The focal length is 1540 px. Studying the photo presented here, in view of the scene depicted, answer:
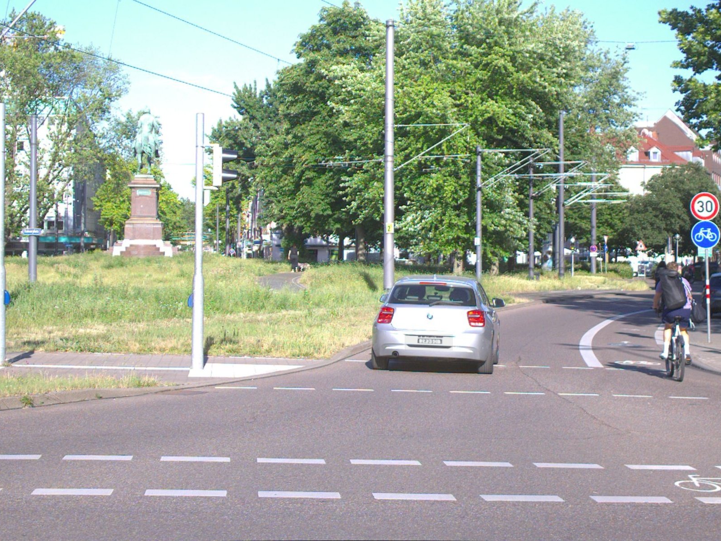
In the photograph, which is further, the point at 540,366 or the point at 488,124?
the point at 488,124

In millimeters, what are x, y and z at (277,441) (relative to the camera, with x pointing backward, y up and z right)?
(-13052, -1431, -704)

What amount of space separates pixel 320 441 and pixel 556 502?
3527 mm

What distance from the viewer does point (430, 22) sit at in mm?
78992

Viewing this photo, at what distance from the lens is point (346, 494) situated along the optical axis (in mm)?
9997

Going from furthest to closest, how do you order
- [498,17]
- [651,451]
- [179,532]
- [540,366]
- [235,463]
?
[498,17]
[540,366]
[651,451]
[235,463]
[179,532]

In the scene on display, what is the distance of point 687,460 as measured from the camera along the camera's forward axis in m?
12.4

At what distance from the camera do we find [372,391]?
1872 cm

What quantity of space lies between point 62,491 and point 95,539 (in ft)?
5.94

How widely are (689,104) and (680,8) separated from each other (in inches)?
109

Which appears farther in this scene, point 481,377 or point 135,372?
point 481,377

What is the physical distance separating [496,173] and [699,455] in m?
66.8

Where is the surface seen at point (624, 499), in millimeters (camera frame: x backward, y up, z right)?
(-10086, -1480, 1722)

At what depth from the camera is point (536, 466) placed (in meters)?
11.8

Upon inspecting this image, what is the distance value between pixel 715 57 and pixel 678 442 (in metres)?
29.6

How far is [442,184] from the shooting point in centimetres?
7917

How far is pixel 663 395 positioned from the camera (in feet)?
65.2

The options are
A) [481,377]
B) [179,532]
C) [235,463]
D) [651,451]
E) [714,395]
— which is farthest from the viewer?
[481,377]

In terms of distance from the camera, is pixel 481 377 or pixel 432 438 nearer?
pixel 432 438

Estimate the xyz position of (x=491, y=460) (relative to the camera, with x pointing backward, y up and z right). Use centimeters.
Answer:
(-1201, -147, 102)

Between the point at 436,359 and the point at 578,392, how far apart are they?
2537mm

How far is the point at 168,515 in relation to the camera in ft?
29.5

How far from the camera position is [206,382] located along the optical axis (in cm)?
1927
